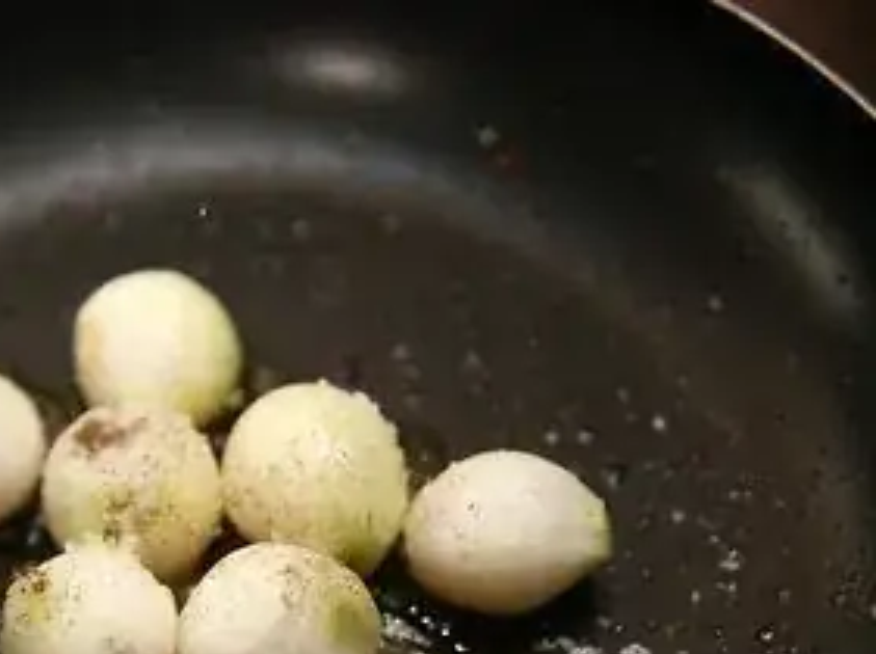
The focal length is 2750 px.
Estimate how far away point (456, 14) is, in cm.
64.2
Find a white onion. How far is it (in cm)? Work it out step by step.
Location: (506, 534)
Endpoints: (406, 543), (609, 524)
Apparent span = sqrt((609 - 406)^2 + (543 - 524)^2) = 204 px
Actual span: about 4.1 cm
Distance = focal length * actual span / apparent span = 2750 * 4.1 / 204 = 55.3 cm
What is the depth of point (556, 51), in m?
0.636
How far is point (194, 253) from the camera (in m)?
0.639
